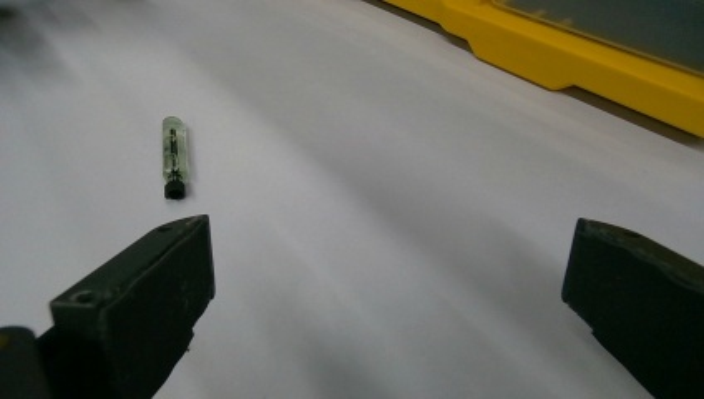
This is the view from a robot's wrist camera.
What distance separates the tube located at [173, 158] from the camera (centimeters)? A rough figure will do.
17 centimeters
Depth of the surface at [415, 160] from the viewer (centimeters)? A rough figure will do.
17 centimeters
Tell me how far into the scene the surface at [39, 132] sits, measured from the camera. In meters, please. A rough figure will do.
0.20 meters
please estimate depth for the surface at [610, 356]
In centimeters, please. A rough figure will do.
11 centimeters
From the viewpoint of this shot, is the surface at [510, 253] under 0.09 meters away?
No
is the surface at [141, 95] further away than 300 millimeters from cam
No
